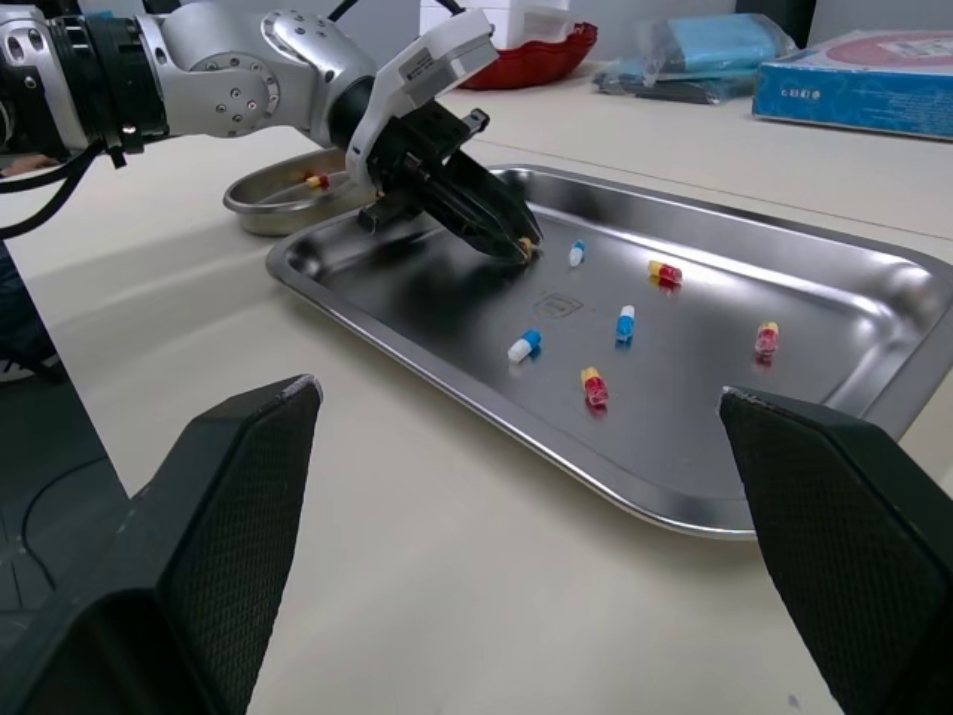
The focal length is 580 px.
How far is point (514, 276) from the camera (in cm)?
33.5
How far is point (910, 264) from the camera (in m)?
0.26
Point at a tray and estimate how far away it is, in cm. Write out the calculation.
Pixel: (858, 306)
Opposite edges: (270, 271), (913, 416)
Size in pixels = √((913 - 270)² + (416 - 271)²) = 659 px
Physical size ≈ 29.0 cm
Distance = focal length · physical size / size in pixels = 580 · 29.0 / 659 = 25.5 cm
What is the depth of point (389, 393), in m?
0.25
